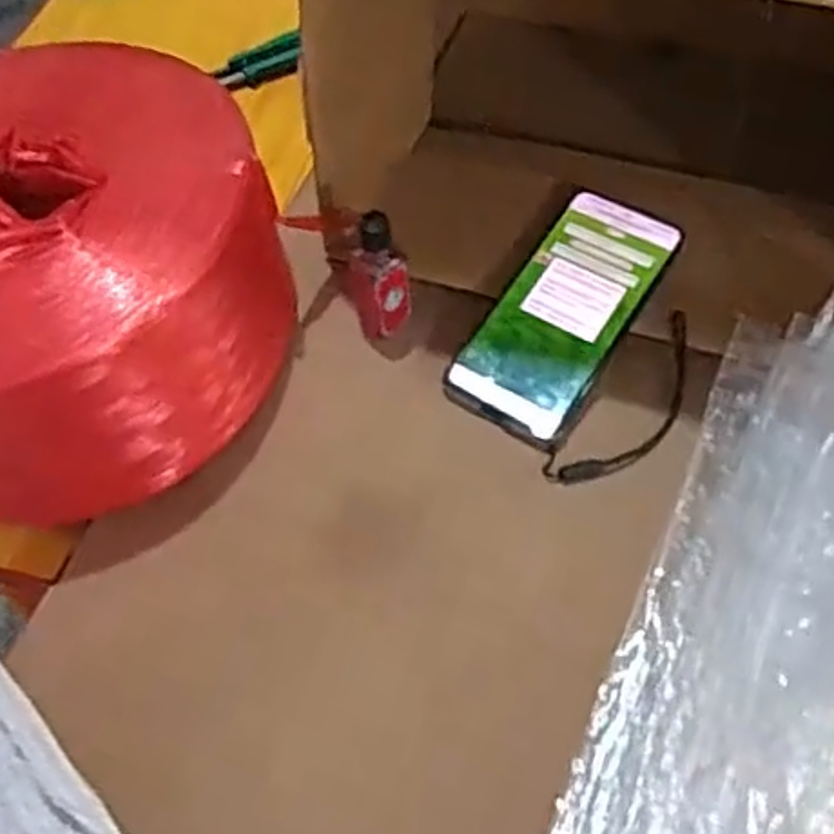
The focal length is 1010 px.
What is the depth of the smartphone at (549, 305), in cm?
59.7
